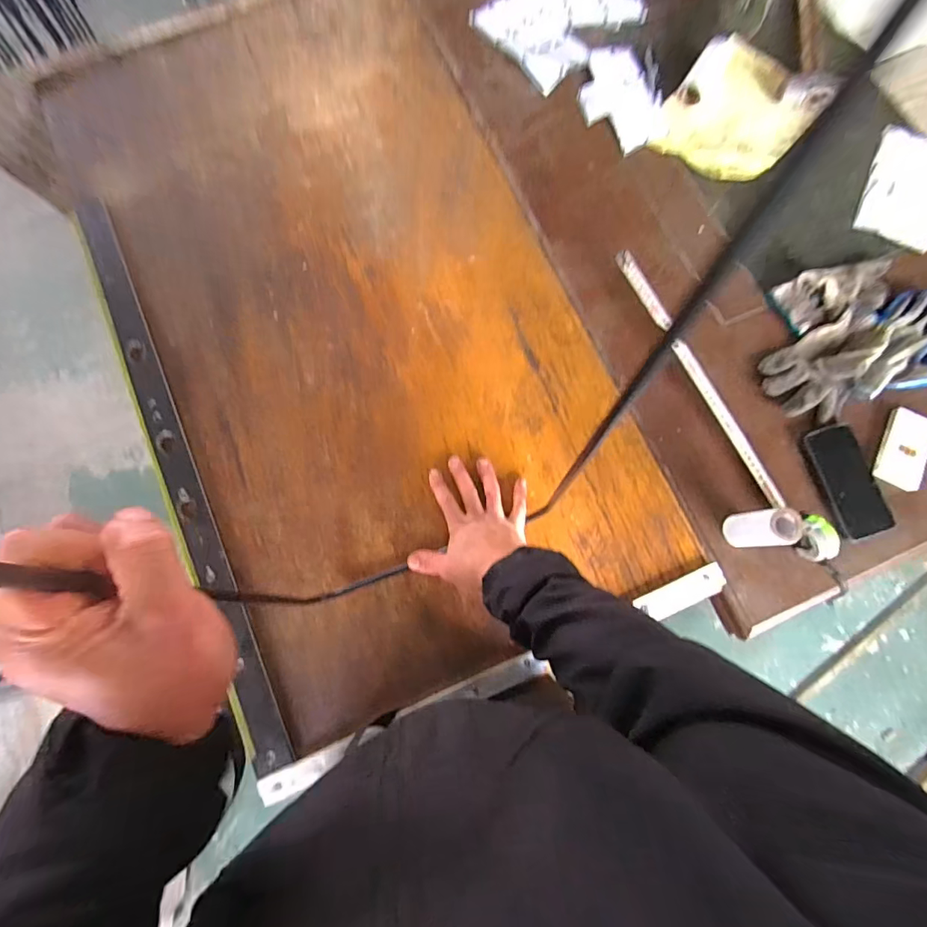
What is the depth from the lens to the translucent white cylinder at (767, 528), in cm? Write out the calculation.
Edge pixels: (721, 530), (803, 526)
Actual span across the view: about 10.5 cm
Span in the image = sqrt((803 - 721)^2 + (530 - 526)^2) = 82 px
Focal length: about 480 px
Distance = focal length * actual span / span in the image = 480 * 10.5 / 82 = 61.5 cm
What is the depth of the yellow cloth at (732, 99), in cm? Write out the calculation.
Edge pixels: (767, 54), (702, 176)
Actual span across the view: about 23.1 cm
Span in the image = sqrt((767 - 702)^2 + (176 - 54)^2) = 138 px
Distance = focal length * actual span / span in the image = 480 * 23.1 / 138 = 80.3 cm
